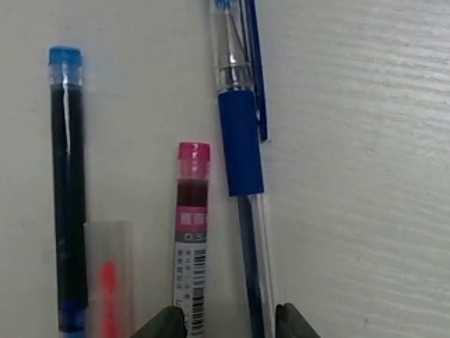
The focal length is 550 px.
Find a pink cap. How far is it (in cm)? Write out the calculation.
Pixel: (194, 154)
Edge pixels: (194, 143), (194, 178)
Size in pixels = 178 − 143 = 35 px
Real size ≈ 1.0 cm
Distance = focal length × real size ÷ size in pixels = 550 × 1.0 ÷ 35 = 15.7 cm
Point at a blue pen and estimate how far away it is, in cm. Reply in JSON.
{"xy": [238, 81], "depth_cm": 15.5}
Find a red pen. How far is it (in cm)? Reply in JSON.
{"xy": [192, 217], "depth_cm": 16.1}
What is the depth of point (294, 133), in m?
0.161
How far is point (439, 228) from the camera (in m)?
0.158
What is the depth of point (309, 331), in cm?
12.2
